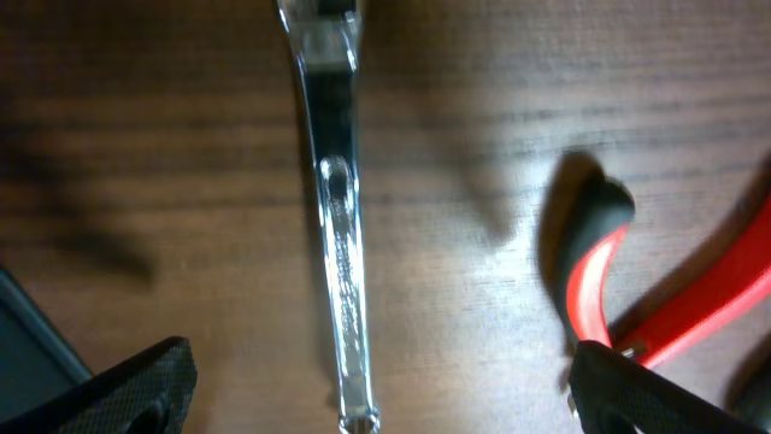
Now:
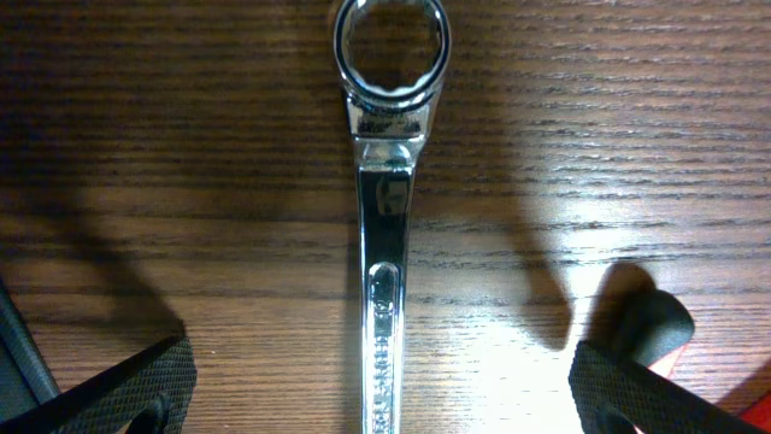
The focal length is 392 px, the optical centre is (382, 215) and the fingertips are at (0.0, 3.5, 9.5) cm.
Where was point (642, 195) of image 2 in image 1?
[591, 80]
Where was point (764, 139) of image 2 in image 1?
[712, 13]
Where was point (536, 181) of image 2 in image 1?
[483, 68]
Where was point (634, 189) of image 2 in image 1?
[583, 74]
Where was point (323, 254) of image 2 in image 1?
[276, 160]
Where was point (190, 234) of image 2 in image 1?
[140, 147]
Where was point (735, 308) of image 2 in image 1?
[678, 192]
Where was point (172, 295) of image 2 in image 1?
[134, 212]
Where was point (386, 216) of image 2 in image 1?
[332, 113]
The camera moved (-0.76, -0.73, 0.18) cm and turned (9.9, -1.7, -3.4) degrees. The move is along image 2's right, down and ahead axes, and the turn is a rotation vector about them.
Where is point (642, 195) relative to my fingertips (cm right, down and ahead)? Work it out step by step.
Same point in image 1: (591, 80)
Lens distortion: small
Corrected for the turn = (591, 80) rotated by (-9.9, 1.7, 3.4) degrees = (603, 163)
Disparity in x = 603 − 642 = -39 px
Pixels from centre = 603 − 382 = 221 px
Depth = (focal length × move right − pixels from centre × move ahead) / disparity = (392 × (-0.76) − 221 × 0.18) / (-39) = (-297.92 − 39.78) / (-39) = -337.7 / (-39) = 8.7 cm
Right of the camera = (x − centre x) × depth / focal length = (642 − 382) × 8.7 / 392 = 5.8 cm
Down from the camera = (y − centre y) × depth / focal length = (195 − 215) × 8.7 / 392 = -0.4 cm
From the fingertips = (right, down, depth) − fingertips = (5.8, -0.4, 8.7) − (0.0, 3.5, 9.5) = (5.8, -3.9, -0.8) cm
Is that point where the fingertips would close? no
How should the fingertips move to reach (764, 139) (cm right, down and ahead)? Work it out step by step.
Same point in image 1: (712, 13)
Lens distortion: small
Corrected for the turn = (712, 13) rotated by (-9.9, 1.7, 3.4) degrees = (719, 107)
Disparity in x = 719 − 764 = -45 px
Pixels from centre = 719 − 382 = 337 px
Depth = (focal length × move right − pixels from centre × move ahead) / disparity = (392 × (-0.76) − 337 × 0.18) / (-45) = (-297.92 − 60.66) / (-45) = -358.58 / (-45) = 8.0 cm
Right of the camera = (x − centre x) × depth / focal length = (764 − 382) × 8.0 / 392 = 7.8 cm
Down from the camera = (y − centre y) × depth / focal length = (139 − 215) × 8.0 / 392 = -1.6 cm
From the fingertips = (right, down, depth) − fingertips = (7.8, -1.6, 8.0) − (0.0, 3.5, 9.5) = (7.8, -5.1, -1.5) cm
Is that point where the fingertips would close? no
